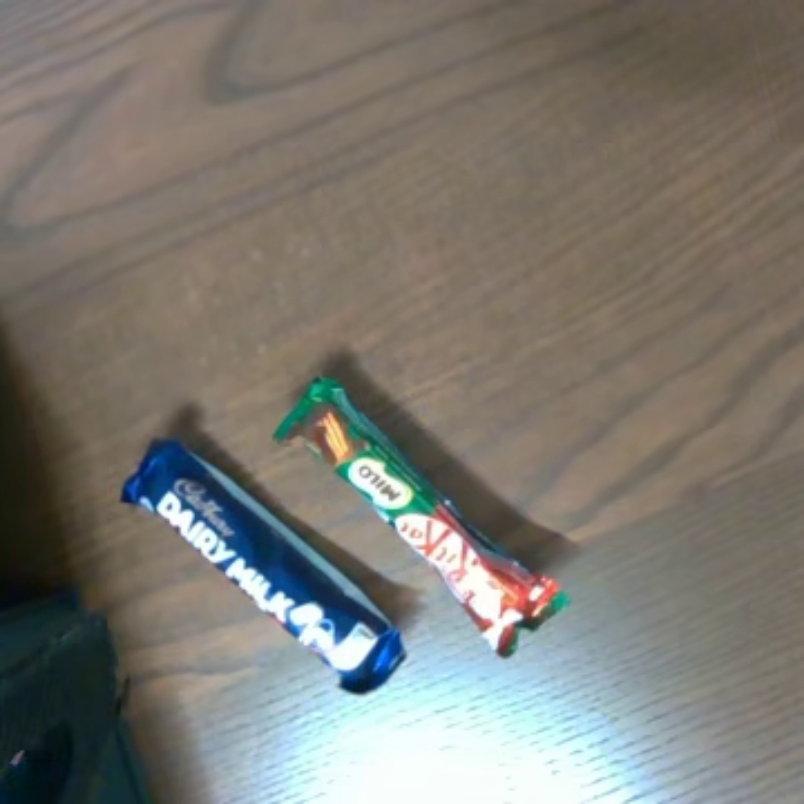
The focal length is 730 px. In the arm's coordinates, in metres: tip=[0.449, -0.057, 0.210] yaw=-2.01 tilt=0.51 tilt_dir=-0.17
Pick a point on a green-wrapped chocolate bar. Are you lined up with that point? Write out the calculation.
Green-wrapped chocolate bar: at (512, 599)
Where the gripper would land: (534, 509)
Error right in the image ≈ -0.007 m
Error up in the image ≈ -0.033 m
Image right, in the arm's axes = (cos(yaw), sin(yaw)) = (cos(-2.01), sin(-2.01)) = (-0.425, -0.905)
Image up, in the arm's axes = (-sin(yaw), cos(yaw)) = (0.905, -0.425)
Move = error right × image right + error up × image up = -0.007 × (-0.425, -0.905) + (-0.033) × (0.905, -0.425) = (-0.027, 0.020) m
Target = tip + move = (0.449, -0.057) + (-0.027, 0.020) = (0.422, -0.037) m
Distance to move = √((-0.027)² + 0.020²) = 0.034 m
Lined up (within 0.02 m)? 0.034 ≥ 0.02, so no
